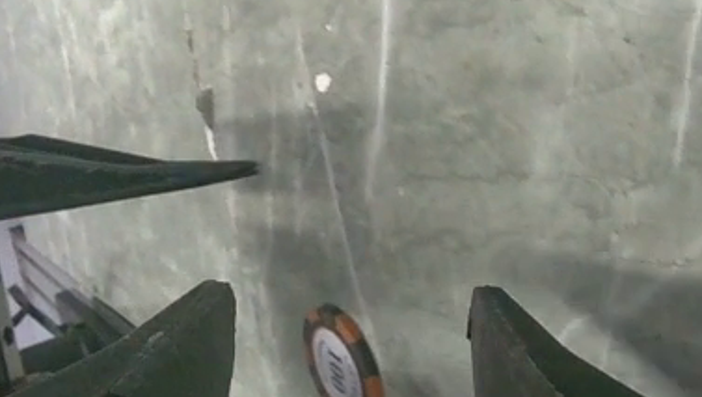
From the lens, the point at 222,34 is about 254 mm away.
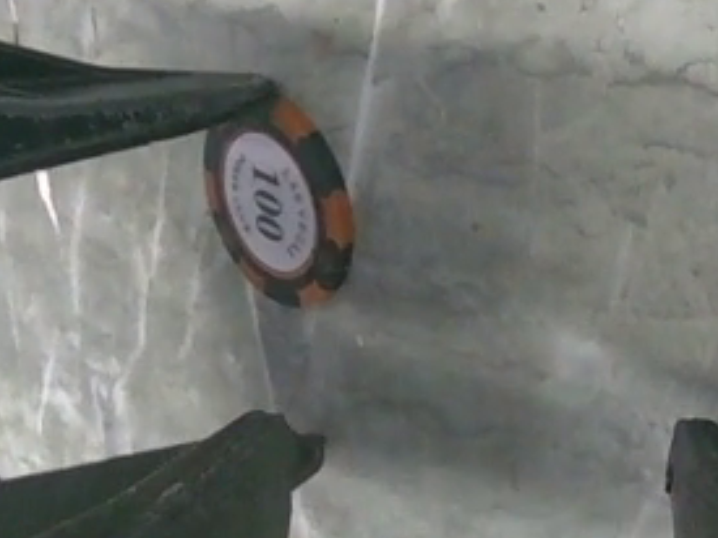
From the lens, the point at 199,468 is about 122 mm away.
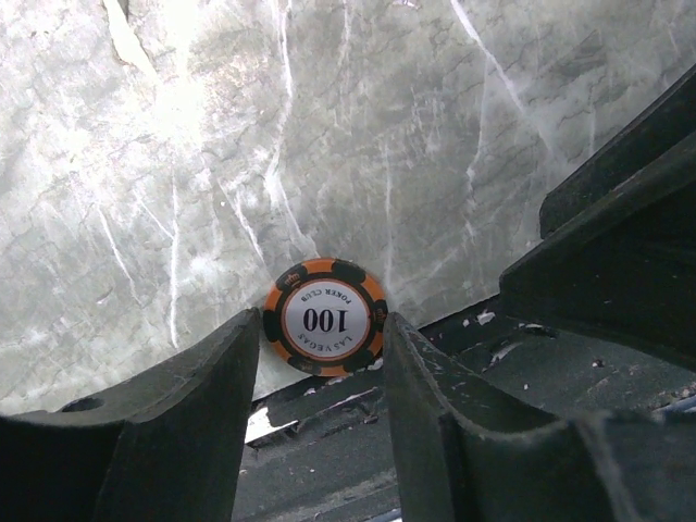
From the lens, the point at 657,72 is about 131 mm away.
